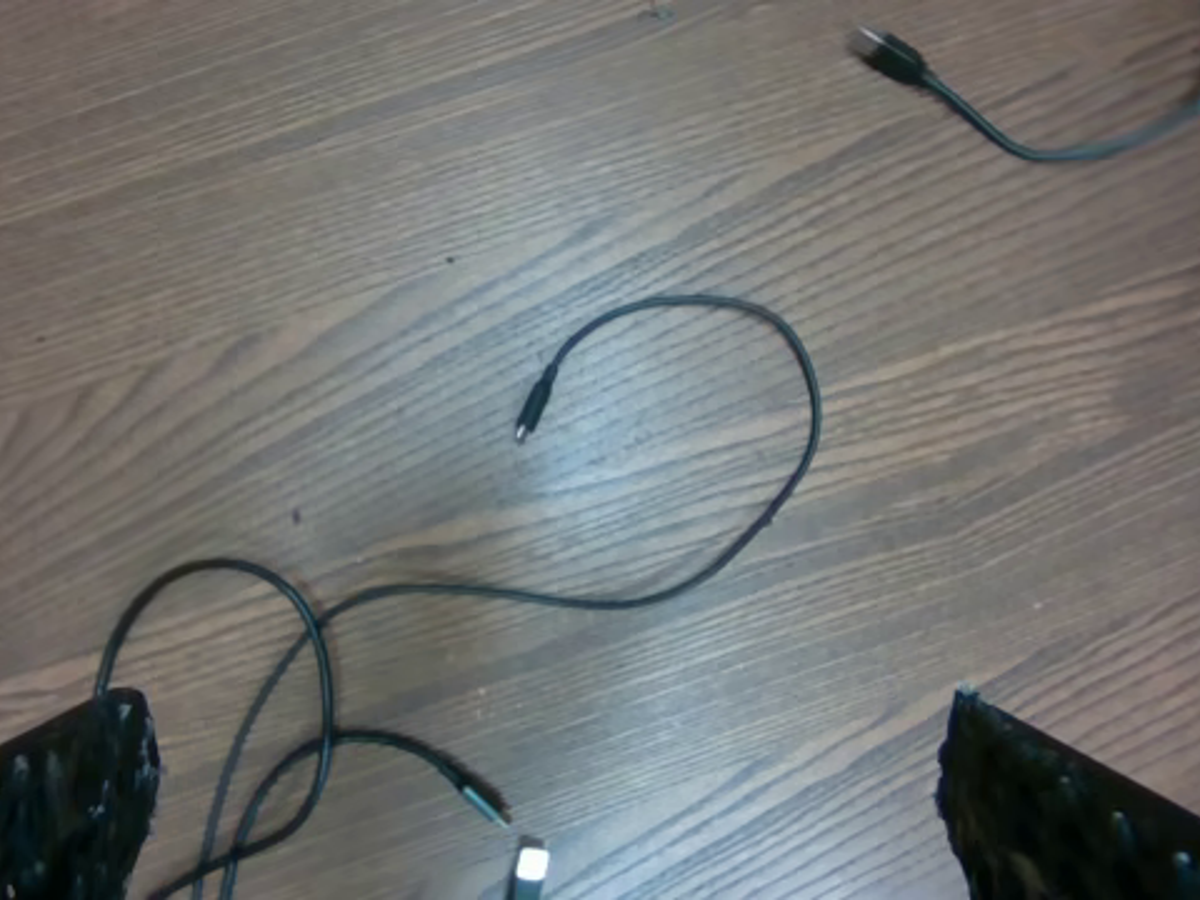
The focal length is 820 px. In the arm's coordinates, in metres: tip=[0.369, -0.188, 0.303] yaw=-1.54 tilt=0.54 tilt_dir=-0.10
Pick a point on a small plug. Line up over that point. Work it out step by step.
Small plug: pixel (888, 53)
Going straight down, the gripper lands at: (511, 566)
Offset right in the picture ≈ 0.194 m
Offset up in the picture ≈ 0.268 m
Picture right, in the arm's axes = (cos(yaw), sin(yaw)) = (cos(-1.54), sin(-1.54)) = (0.031, -1.000)
Picture up, in the arm's axes = (-sin(yaw), cos(yaw)) = (1.000, 0.031)
Move = offset right × picture right + offset up × picture up = 0.194 × (0.031, -1.000) + 0.268 × (1.000, 0.031) = (0.274, -0.186) m
New position = tip + move = (0.369, -0.188) + (0.274, -0.186) = (0.643, -0.374) m
Length of the move = √(0.274² + (-0.186)²) = 0.331 m
Lined up before moving (within 0.02 m)? 0.331 ≥ 0.02, so no
